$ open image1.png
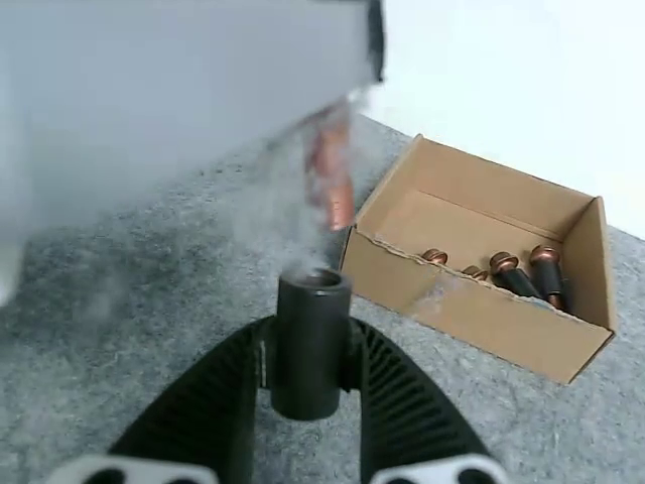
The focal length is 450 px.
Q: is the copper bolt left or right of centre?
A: right
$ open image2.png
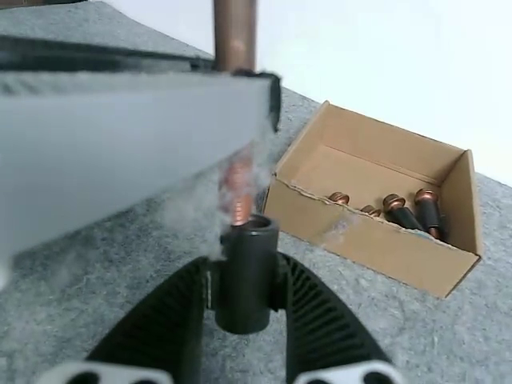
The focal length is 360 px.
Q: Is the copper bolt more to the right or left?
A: right
